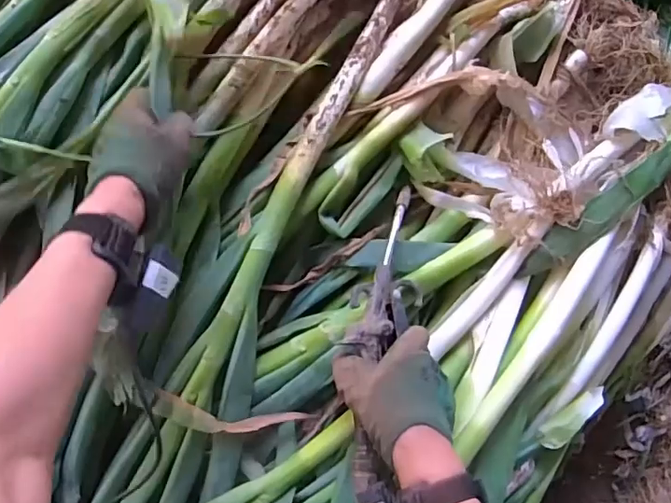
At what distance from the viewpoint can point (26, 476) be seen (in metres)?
0.248

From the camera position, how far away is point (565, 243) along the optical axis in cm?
52.6

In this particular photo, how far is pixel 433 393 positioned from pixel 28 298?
1.031 ft

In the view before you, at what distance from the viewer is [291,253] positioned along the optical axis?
57.0 cm

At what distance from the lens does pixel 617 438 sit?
1.022m

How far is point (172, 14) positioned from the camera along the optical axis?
45.9 cm

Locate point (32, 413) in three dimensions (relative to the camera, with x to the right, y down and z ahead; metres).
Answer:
(-0.159, 0.084, 0.264)

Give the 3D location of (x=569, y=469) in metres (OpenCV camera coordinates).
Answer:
(0.500, 0.416, 1.051)

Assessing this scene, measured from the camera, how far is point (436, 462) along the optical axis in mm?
407

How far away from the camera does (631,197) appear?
1.725ft

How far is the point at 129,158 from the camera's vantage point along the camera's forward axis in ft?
1.321

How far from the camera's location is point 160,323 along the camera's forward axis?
1.780 ft

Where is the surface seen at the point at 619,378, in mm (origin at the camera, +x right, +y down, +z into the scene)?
(388, 150, 689)

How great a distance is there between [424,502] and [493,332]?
0.652ft
